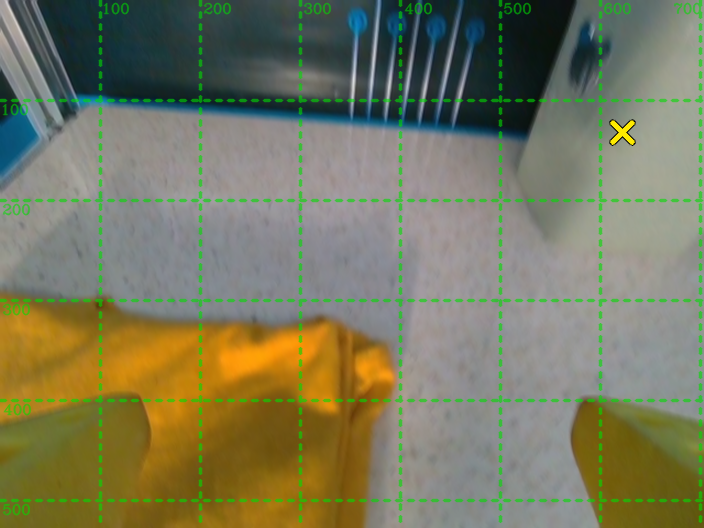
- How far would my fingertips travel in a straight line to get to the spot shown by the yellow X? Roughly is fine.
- 25 centimeters.
